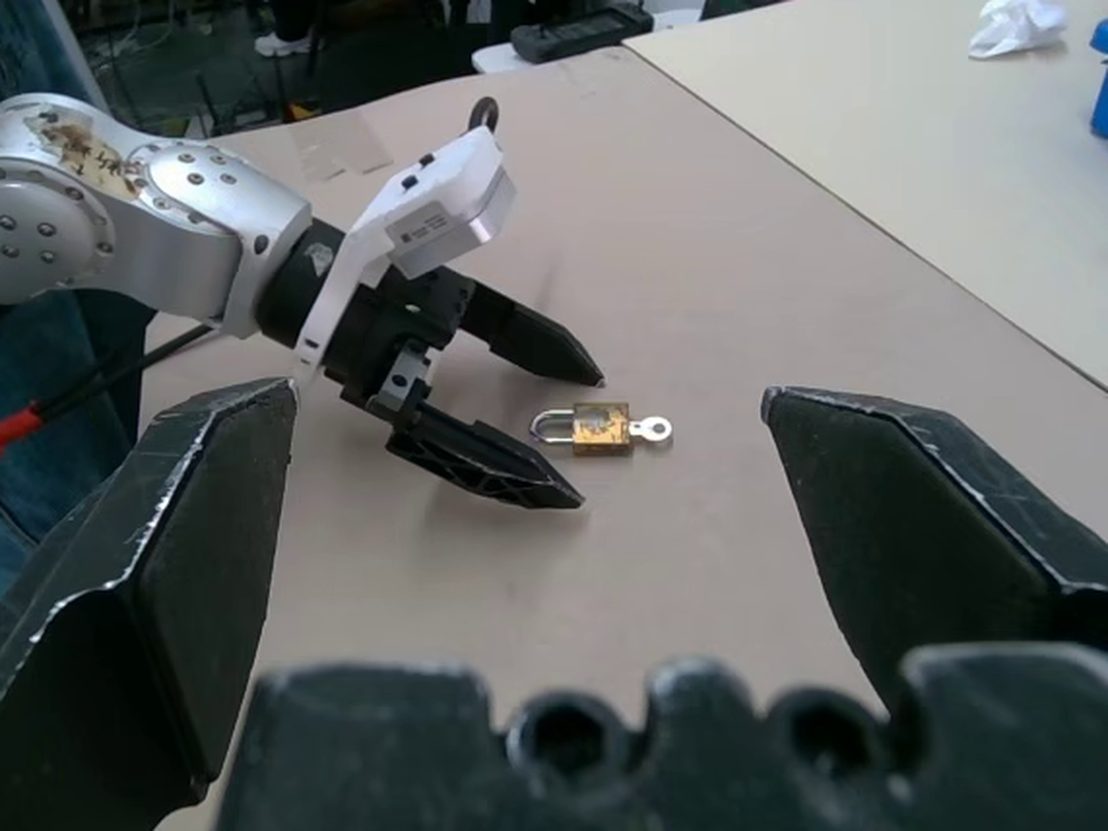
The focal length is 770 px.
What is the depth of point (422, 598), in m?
0.269
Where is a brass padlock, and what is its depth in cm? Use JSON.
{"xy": [596, 428], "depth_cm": 31.3}
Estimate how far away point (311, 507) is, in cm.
30.7
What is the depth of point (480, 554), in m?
0.280
